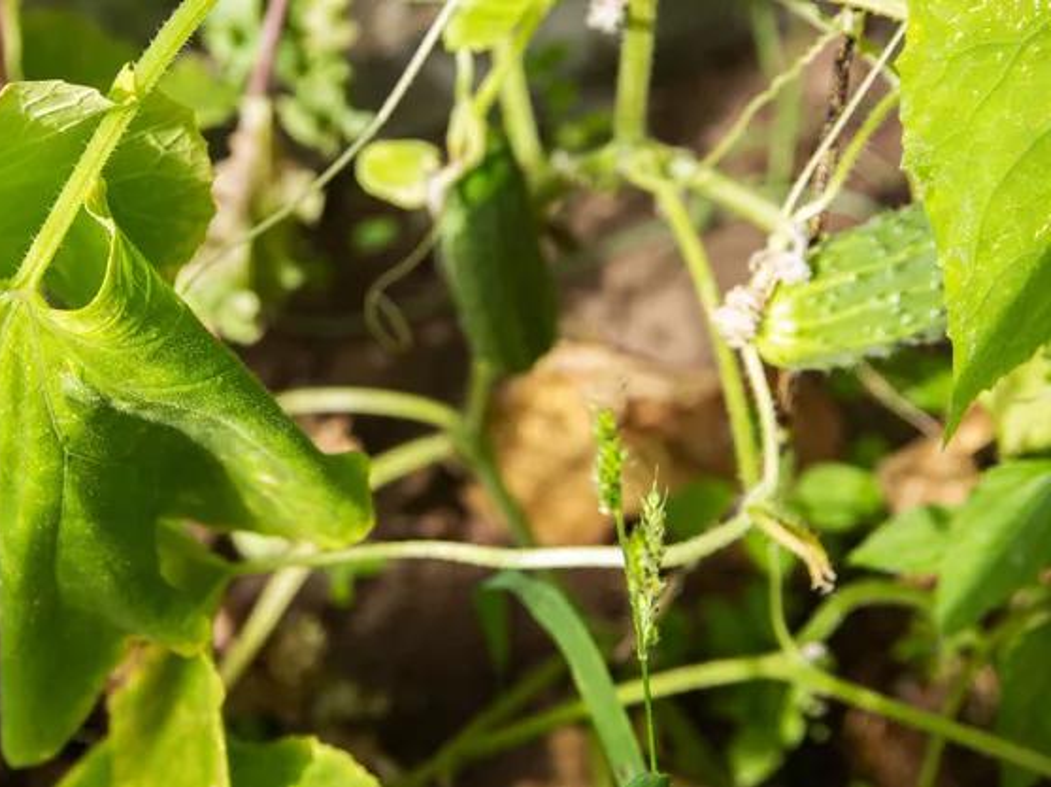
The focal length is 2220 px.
Can you tell me whether the dry stick seen at (x=834, y=116) or the green cucumber seen at (x=497, y=265) is closer to the camera?
Answer: The dry stick
Checking: how far is the large green leaf seen at (x=48, y=423) from my camera right now? (Unit: cm)
Answer: 53.2 cm
If I'm looking through this camera, how far away is the hairy stem seen at (x=710, y=304)? (Unit: cm)
Answer: 62.7 cm
